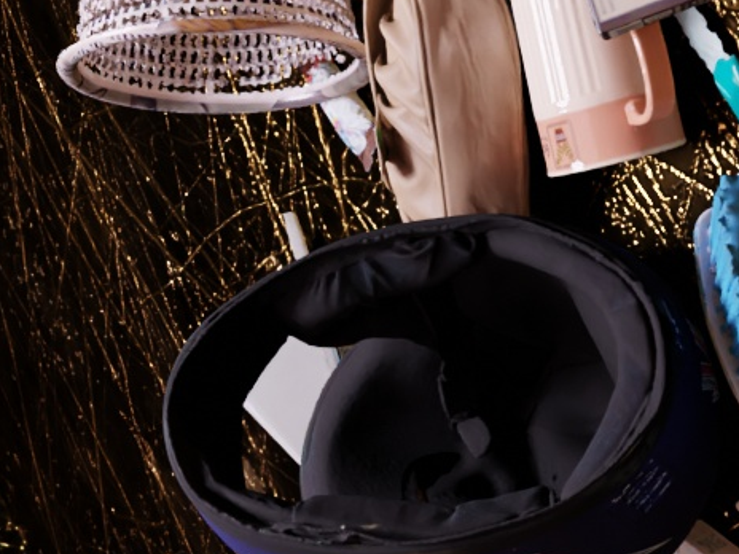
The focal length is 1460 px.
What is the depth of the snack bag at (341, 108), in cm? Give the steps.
Edge pixels: (310, 65), (376, 154)
Real size ≈ 8.7 cm
Apparent size = √((376 − 310)² + (154 − 65)²) = 111 px
Depth = focal length × real size / apparent size = 1460 × 8.7 / 111 = 114.4 cm
